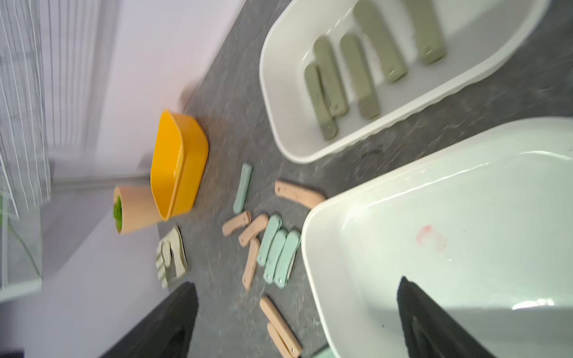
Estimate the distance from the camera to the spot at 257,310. Approx. 44.0 centimetres
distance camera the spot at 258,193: Approx. 41.3 centimetres
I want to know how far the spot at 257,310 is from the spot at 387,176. Approx. 34.6 centimetres
